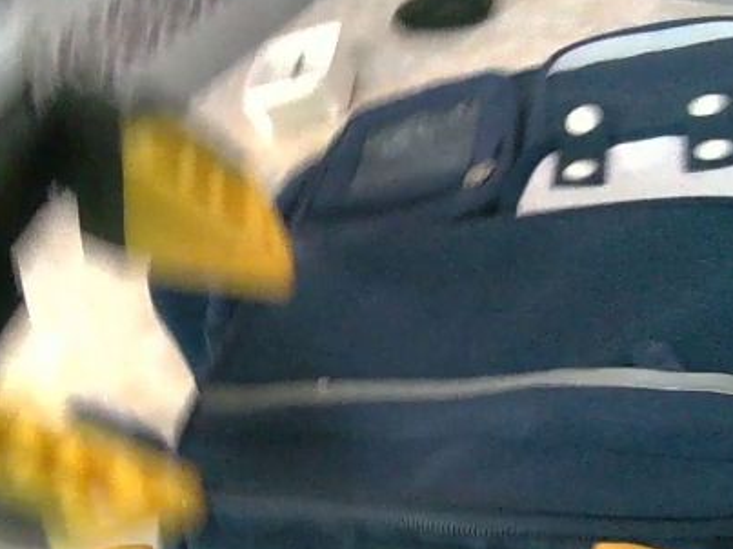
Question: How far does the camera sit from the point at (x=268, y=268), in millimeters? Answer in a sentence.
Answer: Along the camera's viewing axis, the point at (x=268, y=268) is 225 mm out.

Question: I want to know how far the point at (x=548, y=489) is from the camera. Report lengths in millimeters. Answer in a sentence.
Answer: From the lens, the point at (x=548, y=489) is about 215 mm away.

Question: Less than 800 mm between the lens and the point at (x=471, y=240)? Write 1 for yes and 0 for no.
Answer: 1

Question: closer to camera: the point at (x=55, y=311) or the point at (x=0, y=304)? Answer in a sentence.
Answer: Of the two, the point at (x=55, y=311) and the point at (x=0, y=304), the one nearest the camera is the point at (x=0, y=304).

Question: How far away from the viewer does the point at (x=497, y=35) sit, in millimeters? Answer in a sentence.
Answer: The distance between the lens and the point at (x=497, y=35) is 632 mm.

